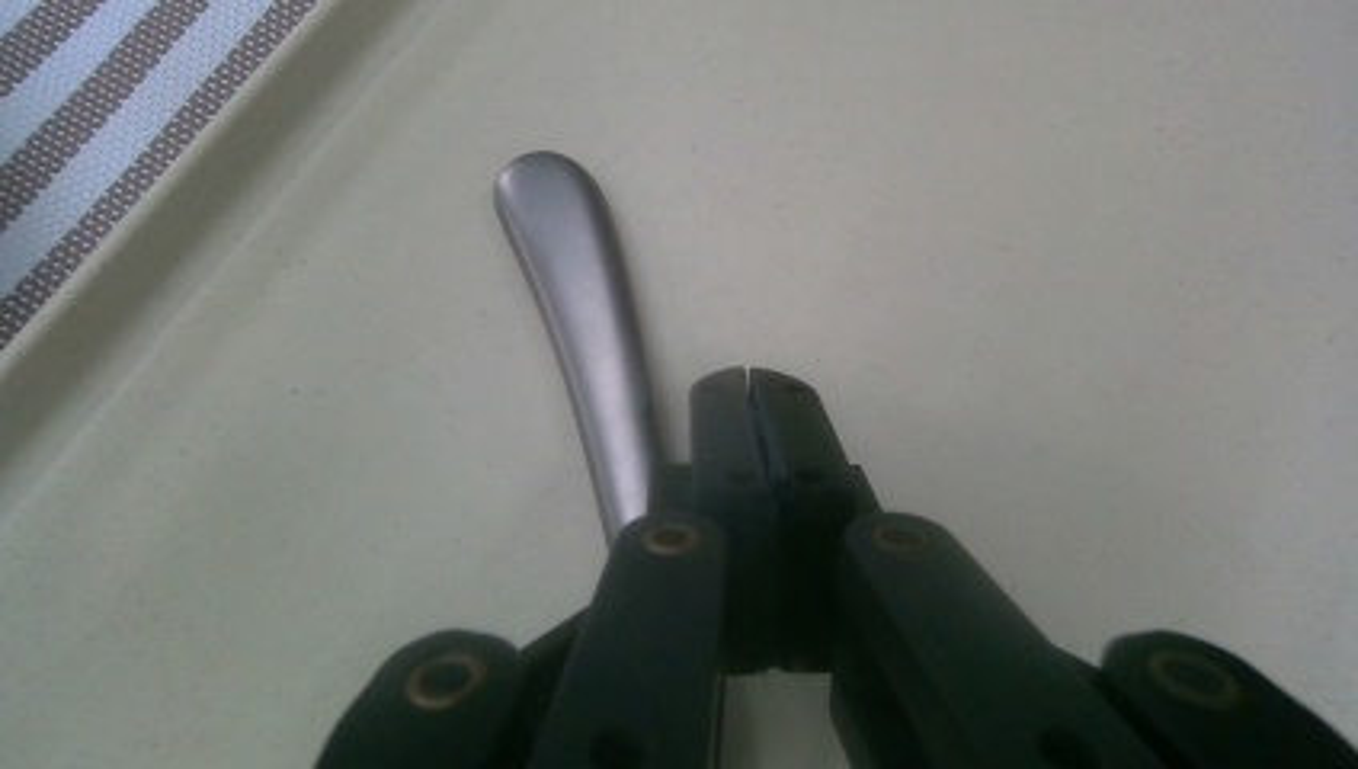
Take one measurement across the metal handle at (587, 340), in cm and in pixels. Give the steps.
Physical size ≈ 1.4 cm
Opposite edges: (556, 351), (635, 325)
Size in pixels = √((635 - 556)² + (351 - 325)²) = 83 px
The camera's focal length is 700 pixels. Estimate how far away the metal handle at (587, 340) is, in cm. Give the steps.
Distance = focal length × physical size / size in pixels = 700 × 1.4 / 83 = 11.8 cm
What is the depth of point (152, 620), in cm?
10.8
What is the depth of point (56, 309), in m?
0.112
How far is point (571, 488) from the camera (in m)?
0.115
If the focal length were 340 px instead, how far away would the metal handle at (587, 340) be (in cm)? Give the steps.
Distance = focal length × physical size / size in pixels = 340 × 1.4 / 83 = 5.7 cm
